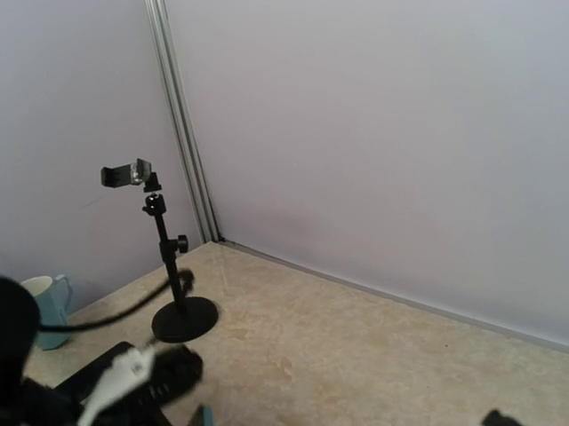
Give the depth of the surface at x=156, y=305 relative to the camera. approximately 0.807 m
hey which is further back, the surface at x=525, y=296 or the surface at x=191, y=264 the surface at x=191, y=264
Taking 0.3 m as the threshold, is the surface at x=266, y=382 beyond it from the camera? yep
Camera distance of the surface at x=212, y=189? approximately 1.029 m
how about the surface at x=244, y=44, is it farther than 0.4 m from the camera yep
